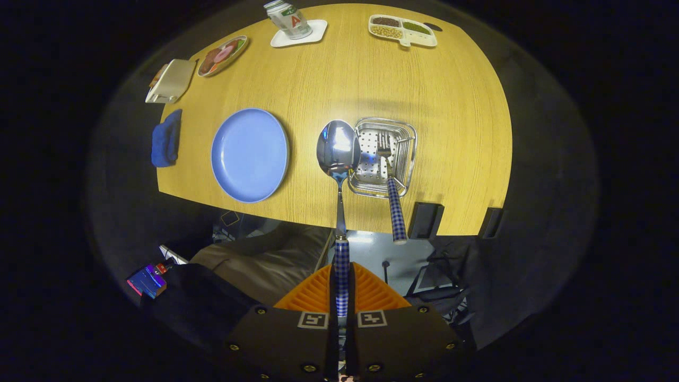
Work out which of the surface at (435, 203) and the surface at (233, 217) is closer to the camera.
Answer:
the surface at (435, 203)
Work out which of the surface at (389, 269) and the surface at (325, 195) is closer to the camera.
Answer:
the surface at (325, 195)
Work out which of the surface at (415, 110) and the surface at (353, 242) is closer to the camera.
Answer:
the surface at (415, 110)
How far does the surface at (413, 207) lie from the point of view of this shot (mm)?
Answer:
310 millimeters
distance the surface at (325, 195) and the surface at (415, 110)
[mm]
Answer:
248 millimeters
